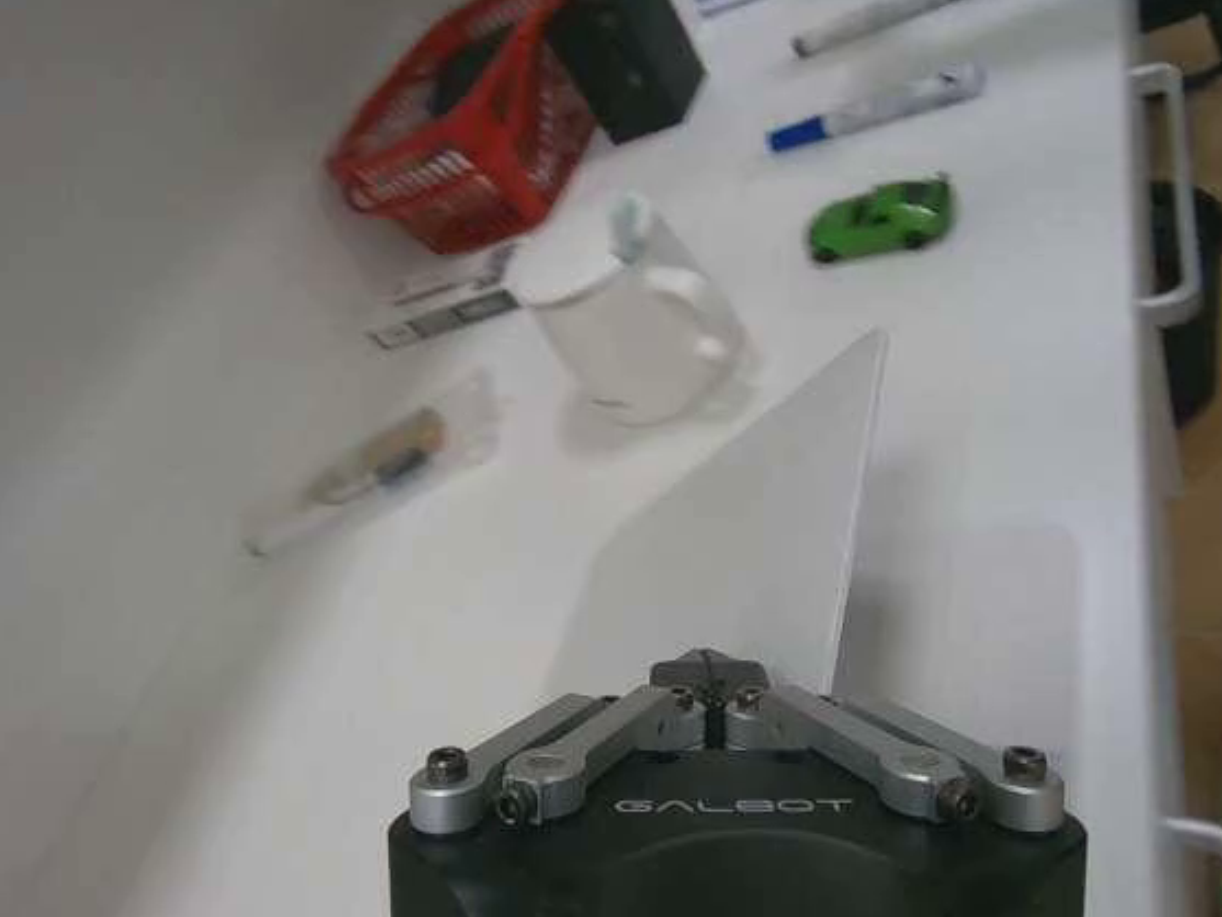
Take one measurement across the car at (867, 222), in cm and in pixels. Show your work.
True span ≈ 8.7 cm
Edges: (809, 232), (954, 208)
Apparent span = sqrt((954 - 809)^2 + (232 - 208)^2) = 147 px
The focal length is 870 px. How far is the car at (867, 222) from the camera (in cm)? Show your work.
Depth = focal length * true span / apparent span = 870 * 8.7 / 147 = 51.5 cm
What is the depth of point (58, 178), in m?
0.589
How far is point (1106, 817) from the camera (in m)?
0.265
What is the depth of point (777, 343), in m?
0.509
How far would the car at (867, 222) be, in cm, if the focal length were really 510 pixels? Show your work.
Depth = focal length * true span / apparent span = 510 * 8.7 / 147 = 30.2 cm
